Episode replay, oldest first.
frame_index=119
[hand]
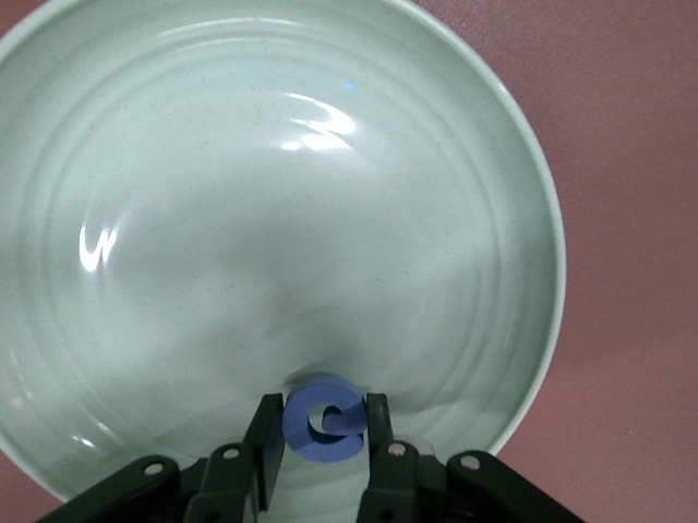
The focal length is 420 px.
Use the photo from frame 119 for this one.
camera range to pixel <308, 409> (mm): 150
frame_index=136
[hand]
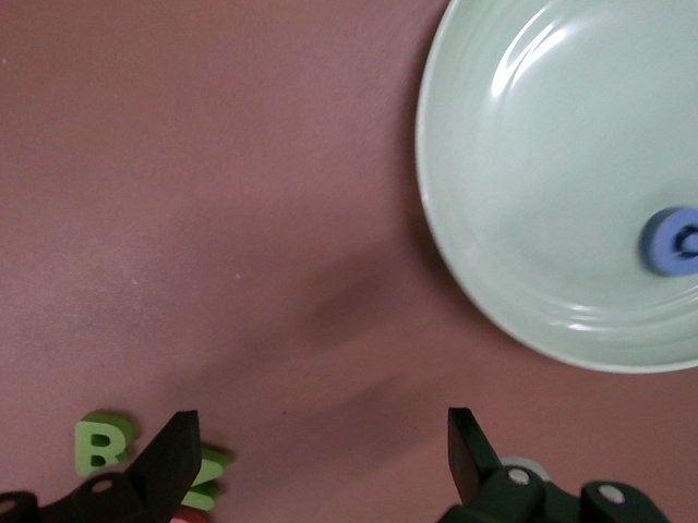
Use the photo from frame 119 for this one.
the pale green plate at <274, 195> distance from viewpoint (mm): 145
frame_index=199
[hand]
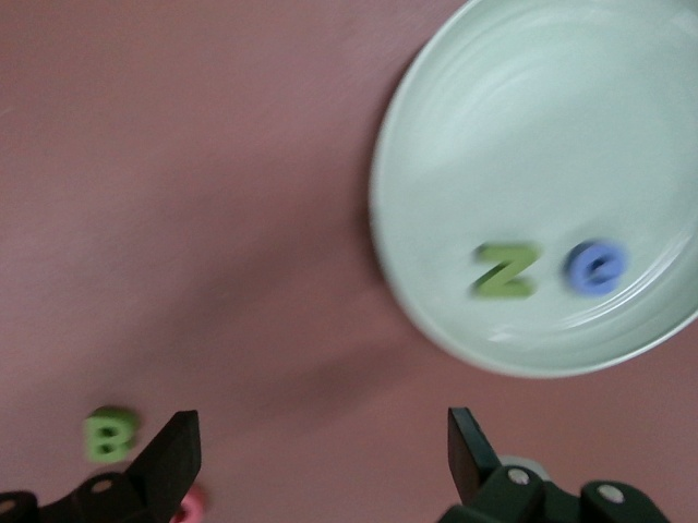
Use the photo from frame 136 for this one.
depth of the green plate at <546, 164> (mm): 185
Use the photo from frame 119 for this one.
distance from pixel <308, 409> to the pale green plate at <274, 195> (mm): 77
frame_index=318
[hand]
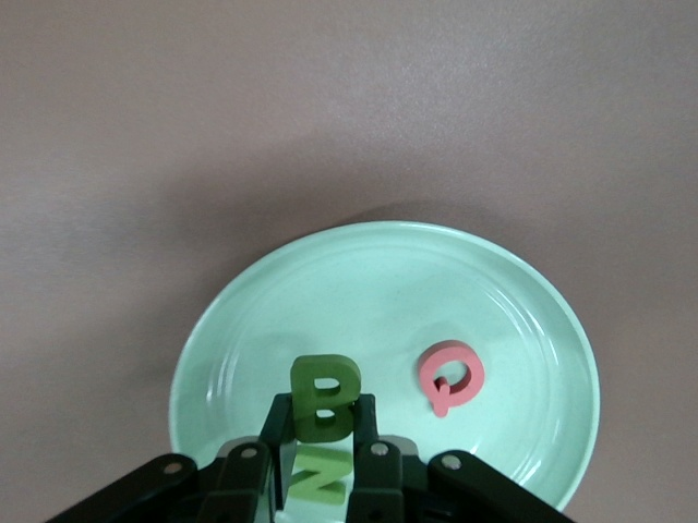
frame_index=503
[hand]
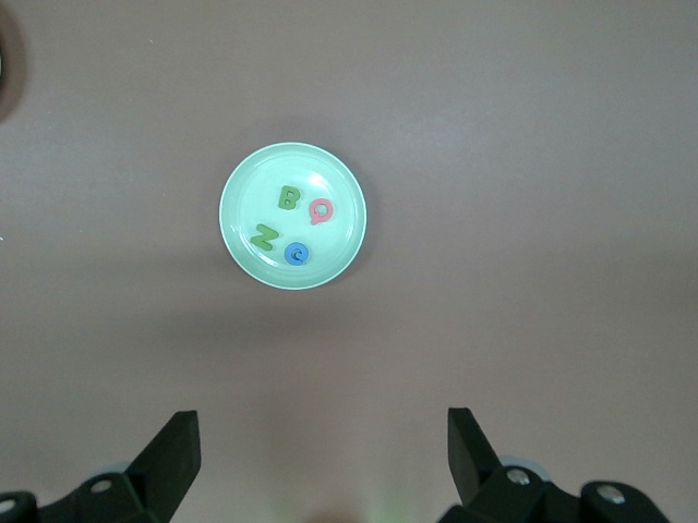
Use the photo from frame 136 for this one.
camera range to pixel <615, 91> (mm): 179
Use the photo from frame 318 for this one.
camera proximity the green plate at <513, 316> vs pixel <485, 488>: pixel <485, 488>
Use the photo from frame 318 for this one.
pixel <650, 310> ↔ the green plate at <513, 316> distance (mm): 74
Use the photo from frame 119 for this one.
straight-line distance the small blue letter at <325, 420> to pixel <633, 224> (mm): 137
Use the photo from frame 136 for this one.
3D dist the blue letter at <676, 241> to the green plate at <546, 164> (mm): 69
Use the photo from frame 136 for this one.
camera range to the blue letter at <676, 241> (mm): 188
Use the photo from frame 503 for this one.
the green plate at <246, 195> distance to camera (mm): 583
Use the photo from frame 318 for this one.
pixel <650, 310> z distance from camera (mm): 211
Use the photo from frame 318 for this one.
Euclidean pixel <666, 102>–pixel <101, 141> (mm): 251
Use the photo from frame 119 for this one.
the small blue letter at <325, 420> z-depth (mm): 152
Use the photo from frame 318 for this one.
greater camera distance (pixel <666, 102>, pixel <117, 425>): pixel <117, 425>
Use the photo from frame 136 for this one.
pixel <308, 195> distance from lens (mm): 191
